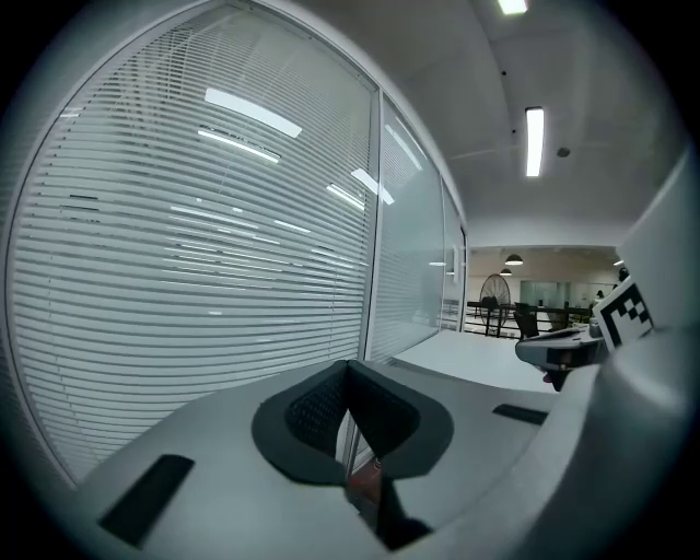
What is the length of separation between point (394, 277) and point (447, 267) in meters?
0.94

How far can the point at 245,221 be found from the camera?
0.29 meters

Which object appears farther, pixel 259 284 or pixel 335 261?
pixel 335 261

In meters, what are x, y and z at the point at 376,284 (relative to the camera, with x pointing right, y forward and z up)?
(0.099, 0.592, -0.016)

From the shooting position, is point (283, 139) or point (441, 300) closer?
point (283, 139)

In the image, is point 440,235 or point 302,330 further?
point 440,235

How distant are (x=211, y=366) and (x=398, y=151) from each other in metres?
1.14

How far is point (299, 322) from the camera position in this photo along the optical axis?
386 millimetres

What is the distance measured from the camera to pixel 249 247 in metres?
0.30

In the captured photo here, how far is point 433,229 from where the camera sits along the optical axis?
1068 millimetres

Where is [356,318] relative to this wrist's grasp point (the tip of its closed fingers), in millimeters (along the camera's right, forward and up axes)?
(14, 419, -72)

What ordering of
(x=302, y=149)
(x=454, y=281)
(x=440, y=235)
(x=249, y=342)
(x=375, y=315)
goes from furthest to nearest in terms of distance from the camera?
(x=454, y=281)
(x=440, y=235)
(x=375, y=315)
(x=302, y=149)
(x=249, y=342)

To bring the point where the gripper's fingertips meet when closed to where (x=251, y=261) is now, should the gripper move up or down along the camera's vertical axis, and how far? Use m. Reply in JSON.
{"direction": "up", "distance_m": 0.091}

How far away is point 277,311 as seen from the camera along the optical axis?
0.35 metres

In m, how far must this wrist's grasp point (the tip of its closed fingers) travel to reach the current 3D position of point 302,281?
0.31

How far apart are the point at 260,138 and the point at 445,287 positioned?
147.4 cm

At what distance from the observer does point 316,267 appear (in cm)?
42.2

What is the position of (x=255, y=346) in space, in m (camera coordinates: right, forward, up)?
(-0.199, 0.309, -0.139)

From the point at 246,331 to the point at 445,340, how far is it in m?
1.09

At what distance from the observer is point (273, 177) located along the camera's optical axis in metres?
0.33

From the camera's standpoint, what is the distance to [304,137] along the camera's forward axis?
0.38 meters

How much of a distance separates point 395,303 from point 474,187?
2382mm

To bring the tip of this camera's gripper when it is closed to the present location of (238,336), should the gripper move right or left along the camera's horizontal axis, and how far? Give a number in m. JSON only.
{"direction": "left", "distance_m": 0.229}

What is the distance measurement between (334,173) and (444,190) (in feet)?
4.78

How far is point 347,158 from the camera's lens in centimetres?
49.9

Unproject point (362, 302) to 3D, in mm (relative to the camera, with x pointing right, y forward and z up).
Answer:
(44, 550, -74)

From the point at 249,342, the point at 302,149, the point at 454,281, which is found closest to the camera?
the point at 249,342
